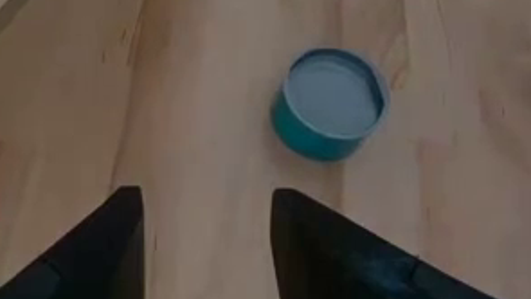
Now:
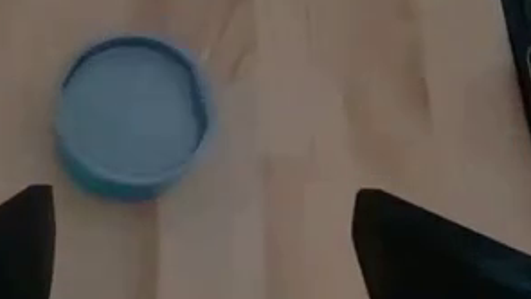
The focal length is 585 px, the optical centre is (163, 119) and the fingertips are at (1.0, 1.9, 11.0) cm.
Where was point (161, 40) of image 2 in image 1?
[349, 52]
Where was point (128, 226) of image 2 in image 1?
[322, 178]
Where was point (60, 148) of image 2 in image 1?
[279, 118]
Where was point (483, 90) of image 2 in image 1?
out of view
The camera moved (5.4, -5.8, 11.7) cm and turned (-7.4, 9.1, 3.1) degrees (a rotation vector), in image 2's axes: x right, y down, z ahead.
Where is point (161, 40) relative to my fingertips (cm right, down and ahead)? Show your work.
Same point in image 1: (349, 52)
Lens distortion: small
Without the rotation = (349, 52) rotated by (7.4, -9.1, -3.1) degrees = (248, -30)
Disparity in x = 248 − 161 = 87 px
Pixels from centre = 248 − 163 = 85 px
Depth = (focal length × move right − pixels from centre × move ahead) ÷ disparity = (585 × 5.4 − 85 × 11.7) ÷ 87 = (3159 − 994.5) ÷ 87 = 2164.5 ÷ 87 = 24.9 cm
Right of the camera = (x − centre x) × depth ÷ focal length = (161 − 163) × 24.9 ÷ 585 = -0.1 cm
Down from the camera = (y − centre y) × depth ÷ focal length = (40 − 119) × 24.9 ÷ 585 = -3.4 cm
Offset = (right, down, depth) − fingertips = (-0.1, -3.4, 24.9) − (1.0, 1.9, 11.0) = (-1.1, -5.3, 13.9) cm
Would the fingertips close on that exact spot? no
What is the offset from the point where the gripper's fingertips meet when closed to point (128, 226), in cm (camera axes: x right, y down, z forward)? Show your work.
Same point in image 1: (322, 178)
Lens distortion: small
Without the rotation = (322, 178) rotated by (7.4, -9.1, -3.1) degrees = (226, 96)
Disparity in y = 96 − 226 = -130 px
Pixels from centre = 96 − 119 = -23 px
Depth = (focal length × move down − pixels from centre × move ahead) ÷ disparity = (585 × (-5.8) − (-23) × 11.7) ÷ (-130) = (-3393 − (-269.1)) ÷ (-130) = -3123.9 ÷ (-130) = 24.0 cm
Right of the camera = (x − centre x) × depth ÷ focal length = (128 − 163) × 24.0 ÷ 585 = -1.4 cm
Down from the camera = (y − centre y) × depth ÷ focal length = (226 − 119) × 24.0 ÷ 585 = 4.4 cm
Offset = (right, down, depth) − fingertips = (-1.4, 4.4, 24.0) − (1.0, 1.9, 11.0) = (-2.4, 2.5, 13.0) cm
Would the fingertips close on that exact spot? no
